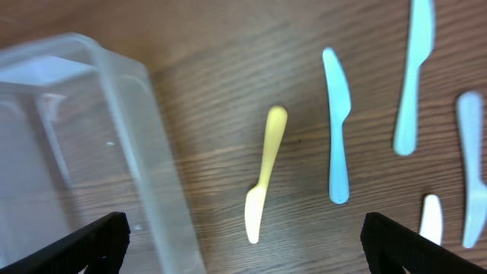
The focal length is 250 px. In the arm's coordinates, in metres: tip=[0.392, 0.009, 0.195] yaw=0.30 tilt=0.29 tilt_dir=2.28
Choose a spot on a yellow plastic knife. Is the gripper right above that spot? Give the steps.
Yellow plastic knife: pixel (262, 171)
Spot straight below the gripper: (262, 138)
Gap right in the picture ≈ 0.000 m
Gap up in the picture ≈ -0.040 m
Picture right, in the arm's axes = (cos(yaw), sin(yaw)) = (cos(0.30), sin(0.30)) = (0.955, 0.296)
Picture up, in the arm's axes = (-sin(yaw), cos(yaw)) = (-0.296, 0.955)
Move = gap right × picture right + gap up × picture up = 0.000 × (0.955, 0.296) + (-0.040) × (-0.296, 0.955) = (0.012, -0.038) m
New position = tip + move = (0.392, 0.009) + (0.012, -0.038) = (0.404, -0.029) m
Distance to move = √(0.012² + (-0.038)²) = 0.040 m
Lined up (within 0.02 m)? 0.040 ≥ 0.02, so no
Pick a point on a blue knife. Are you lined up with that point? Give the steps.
Blue knife: pixel (337, 129)
Spot straight below the gripper: (262, 138)
Gap right in the picture ≈ 0.084 m
Gap up in the picture ≈ 0.013 m
Picture right, in the arm's axes = (cos(yaw), sin(yaw)) = (cos(0.30), sin(0.30)) = (0.955, 0.296)
Picture up, in the arm's axes = (-sin(yaw), cos(yaw)) = (-0.296, 0.955)
Move = gap right × picture right + gap up × picture up = 0.084 × (0.955, 0.296) + 0.013 × (-0.296, 0.955) = (0.076, 0.037) m
New position = tip + move = (0.392, 0.009) + (0.076, 0.037) = (0.468, 0.046) m
Distance to move = √(0.076² + 0.037²) = 0.085 m
Lined up (within 0.02 m)? 0.085 ≥ 0.02, so no
